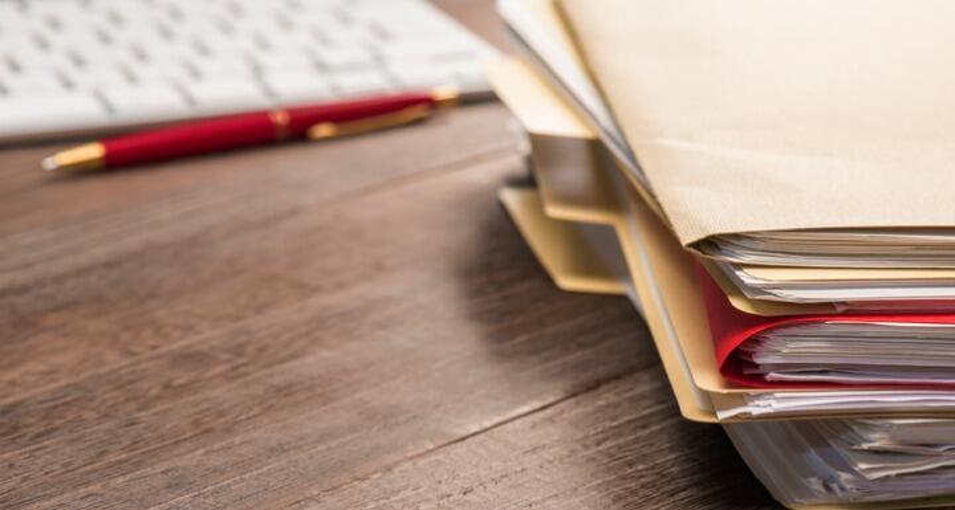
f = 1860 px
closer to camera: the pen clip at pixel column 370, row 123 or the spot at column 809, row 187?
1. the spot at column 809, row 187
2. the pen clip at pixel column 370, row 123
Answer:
1
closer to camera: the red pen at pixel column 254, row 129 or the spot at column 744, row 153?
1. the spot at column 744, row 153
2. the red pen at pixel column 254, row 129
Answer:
1
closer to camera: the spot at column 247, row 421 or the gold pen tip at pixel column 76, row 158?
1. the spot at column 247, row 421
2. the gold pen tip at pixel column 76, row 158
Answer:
1
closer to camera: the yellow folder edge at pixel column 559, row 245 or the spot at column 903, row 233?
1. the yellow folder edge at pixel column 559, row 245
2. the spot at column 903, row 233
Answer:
2
